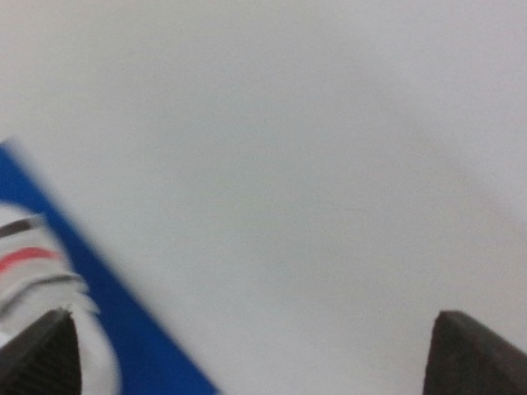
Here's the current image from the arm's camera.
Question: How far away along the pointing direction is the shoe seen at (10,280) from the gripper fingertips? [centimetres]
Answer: 14.0

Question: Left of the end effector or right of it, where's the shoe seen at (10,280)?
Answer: left

